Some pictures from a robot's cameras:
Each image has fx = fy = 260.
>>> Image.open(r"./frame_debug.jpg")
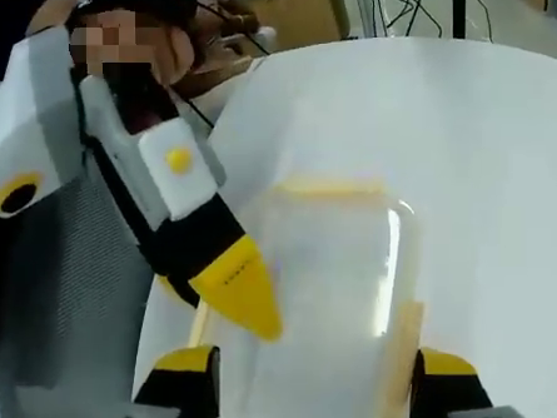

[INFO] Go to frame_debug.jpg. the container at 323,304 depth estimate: 0.189 m
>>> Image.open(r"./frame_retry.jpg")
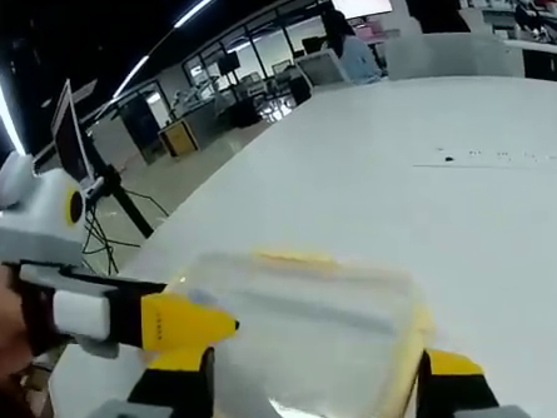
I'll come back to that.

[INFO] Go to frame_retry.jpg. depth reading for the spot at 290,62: 4.639 m
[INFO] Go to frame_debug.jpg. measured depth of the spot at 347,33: 1.682 m
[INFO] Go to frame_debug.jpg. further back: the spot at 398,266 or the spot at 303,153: the spot at 303,153
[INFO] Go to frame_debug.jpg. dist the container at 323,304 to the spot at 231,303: 0.113 m
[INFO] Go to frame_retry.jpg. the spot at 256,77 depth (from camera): 4.904 m
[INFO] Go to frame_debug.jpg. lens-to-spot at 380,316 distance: 0.168 m
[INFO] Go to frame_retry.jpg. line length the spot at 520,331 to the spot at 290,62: 5.418 m
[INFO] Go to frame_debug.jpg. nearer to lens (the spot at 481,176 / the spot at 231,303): the spot at 231,303
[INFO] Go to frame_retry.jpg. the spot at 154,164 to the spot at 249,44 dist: 3.367 m
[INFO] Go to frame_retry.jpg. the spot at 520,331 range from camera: 0.107 m
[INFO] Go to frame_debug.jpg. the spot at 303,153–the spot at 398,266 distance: 0.153 m
